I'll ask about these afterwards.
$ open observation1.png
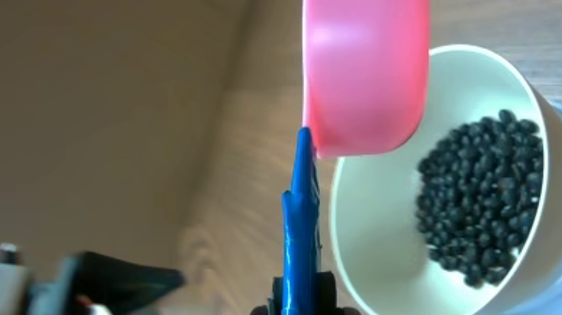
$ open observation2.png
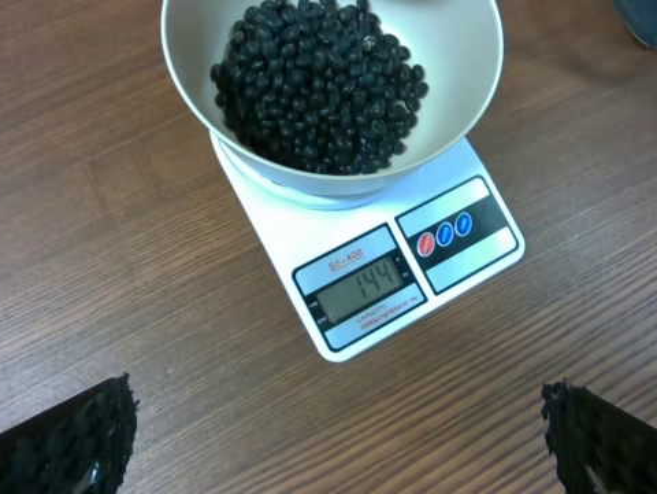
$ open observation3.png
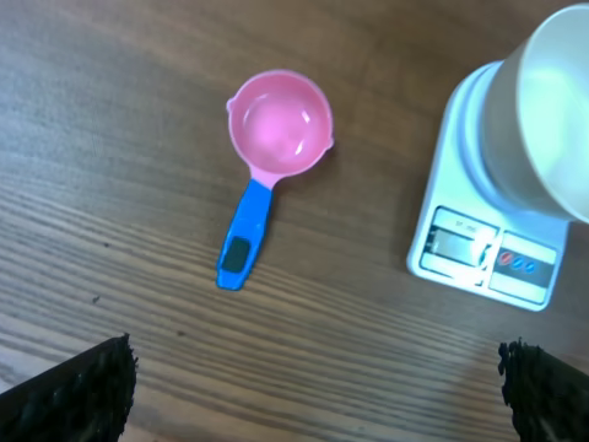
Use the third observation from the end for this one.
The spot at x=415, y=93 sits 13.0 centimetres from the camera.
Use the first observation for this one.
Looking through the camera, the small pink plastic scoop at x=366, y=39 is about 12.4 centimetres away.
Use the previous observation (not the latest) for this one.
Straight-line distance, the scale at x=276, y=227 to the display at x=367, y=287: 6.7 centimetres.
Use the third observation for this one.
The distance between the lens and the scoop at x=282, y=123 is 31.5 centimetres.
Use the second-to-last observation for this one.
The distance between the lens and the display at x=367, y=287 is 27.1 centimetres.
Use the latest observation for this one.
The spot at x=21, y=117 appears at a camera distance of 28.2 centimetres.
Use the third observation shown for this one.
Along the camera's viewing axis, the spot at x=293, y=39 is 33.1 centimetres out.
